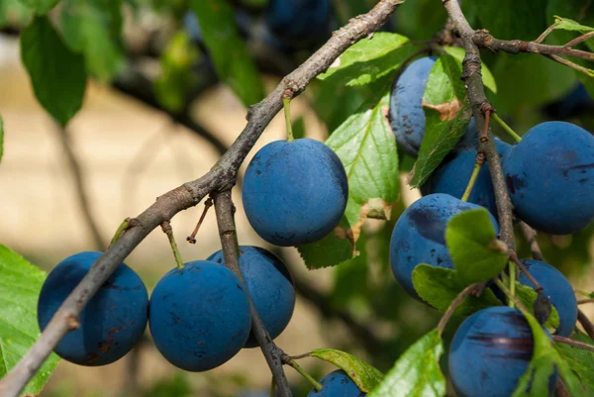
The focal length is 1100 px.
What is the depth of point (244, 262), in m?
0.258
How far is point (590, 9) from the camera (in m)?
0.318
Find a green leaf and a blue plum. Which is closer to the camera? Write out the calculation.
Green leaf: at (362, 177), depth: about 31.2 cm
Blue plum: at (98, 314), depth: about 23.2 cm
Compare the depths: 23.2 < 31.2
Answer: blue plum
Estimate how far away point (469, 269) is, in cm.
22.2
